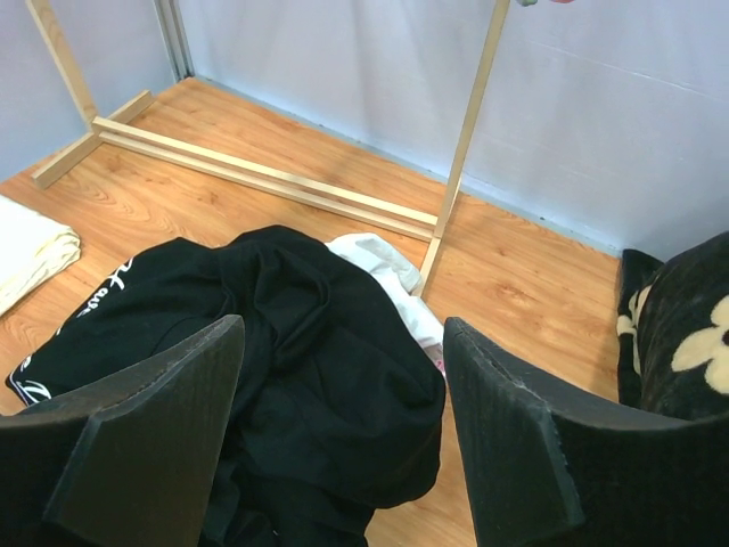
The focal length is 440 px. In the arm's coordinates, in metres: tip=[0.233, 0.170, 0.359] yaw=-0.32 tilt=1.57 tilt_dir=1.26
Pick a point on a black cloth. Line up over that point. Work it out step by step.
Black cloth: pixel (333, 435)
Going straight down, the gripper lands at: (333, 471)
Gap right in the image ≈ -0.001 m
Gap up in the image ≈ 0.018 m
Image right, in the arm's axes = (cos(yaw), sin(yaw)) = (cos(-0.32), sin(-0.32)) = (0.949, -0.315)
Image up, in the arm's axes = (-sin(yaw), cos(yaw)) = (0.315, 0.949)
Move = gap right * image right + gap up * image up = -0.001 * (0.949, -0.315) + 0.018 * (0.315, 0.949) = (0.005, 0.017) m
Goal = tip + move = (0.233, 0.170) + (0.005, 0.017) = (0.238, 0.187) m
Distance to move = sqrt(0.005^2 + 0.017^2) = 0.018 m
Lined up to begin with (within 0.02 m)? 0.018 < 0.02, so yes
